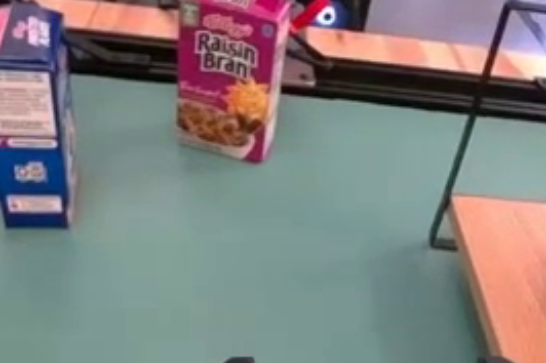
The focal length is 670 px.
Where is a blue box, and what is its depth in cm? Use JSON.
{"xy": [23, 78], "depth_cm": 37.6}
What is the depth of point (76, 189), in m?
0.48
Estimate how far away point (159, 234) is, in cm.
46.1
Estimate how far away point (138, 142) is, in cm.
54.2
